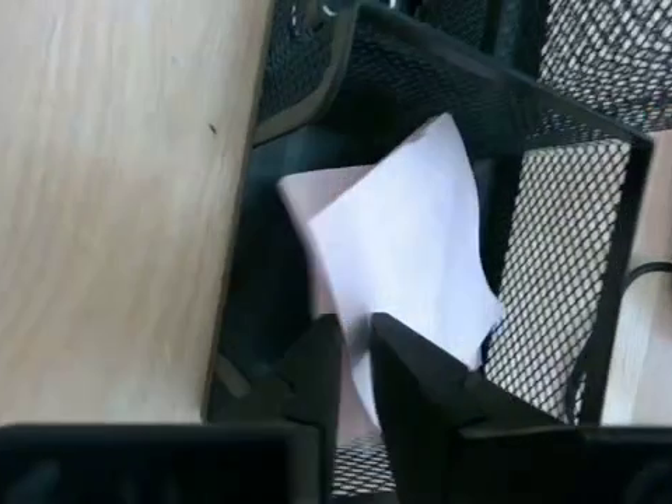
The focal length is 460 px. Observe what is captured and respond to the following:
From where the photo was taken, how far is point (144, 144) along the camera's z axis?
117 millimetres

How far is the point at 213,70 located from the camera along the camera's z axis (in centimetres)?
12.4

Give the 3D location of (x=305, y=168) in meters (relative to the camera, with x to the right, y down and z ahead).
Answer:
(-0.009, -0.024, 0.134)

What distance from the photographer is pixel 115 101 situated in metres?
0.113

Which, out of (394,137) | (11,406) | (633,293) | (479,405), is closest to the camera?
(479,405)

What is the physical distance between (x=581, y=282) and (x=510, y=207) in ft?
0.117

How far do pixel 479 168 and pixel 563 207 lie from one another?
0.030 meters

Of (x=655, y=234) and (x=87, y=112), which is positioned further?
(x=655, y=234)

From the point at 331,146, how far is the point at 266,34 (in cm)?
3.7

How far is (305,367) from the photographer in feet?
0.247

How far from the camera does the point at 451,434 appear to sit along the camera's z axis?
0.058 metres

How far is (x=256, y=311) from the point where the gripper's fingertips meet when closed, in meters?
0.037

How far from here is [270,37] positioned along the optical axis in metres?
0.129

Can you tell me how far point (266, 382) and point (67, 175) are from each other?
7.9 cm

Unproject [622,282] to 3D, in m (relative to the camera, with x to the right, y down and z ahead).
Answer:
(0.083, 0.009, 0.136)

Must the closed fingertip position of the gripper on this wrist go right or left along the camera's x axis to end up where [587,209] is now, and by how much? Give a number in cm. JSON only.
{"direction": "right", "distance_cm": 7.4}

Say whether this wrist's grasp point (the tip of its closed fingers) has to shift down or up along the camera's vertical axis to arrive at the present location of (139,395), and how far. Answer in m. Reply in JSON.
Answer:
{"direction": "down", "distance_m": 0.021}

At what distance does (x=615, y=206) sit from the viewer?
138 mm

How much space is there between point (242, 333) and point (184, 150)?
5.5 centimetres

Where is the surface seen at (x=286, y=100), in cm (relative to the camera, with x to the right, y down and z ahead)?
(-1.3, -4.0, 11.8)

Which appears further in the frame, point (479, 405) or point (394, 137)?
point (394, 137)

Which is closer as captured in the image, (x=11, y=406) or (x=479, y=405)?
(x=479, y=405)

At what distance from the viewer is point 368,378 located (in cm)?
11.1

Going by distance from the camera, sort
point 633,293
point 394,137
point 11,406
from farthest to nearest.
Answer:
point 633,293 → point 394,137 → point 11,406

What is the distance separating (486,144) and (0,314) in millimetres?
148

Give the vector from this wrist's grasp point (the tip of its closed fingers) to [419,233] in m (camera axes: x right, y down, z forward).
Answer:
(0.018, -0.024, 0.011)

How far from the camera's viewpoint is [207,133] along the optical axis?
4.93 inches
